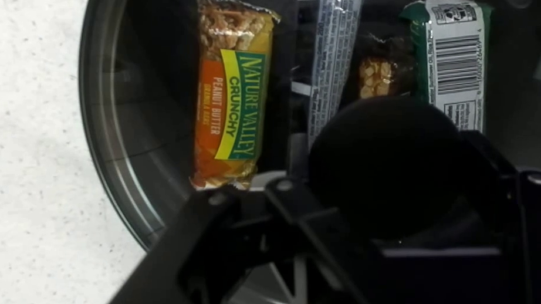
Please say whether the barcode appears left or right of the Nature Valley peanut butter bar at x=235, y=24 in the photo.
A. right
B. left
A.
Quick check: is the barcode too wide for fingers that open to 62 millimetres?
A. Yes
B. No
B.
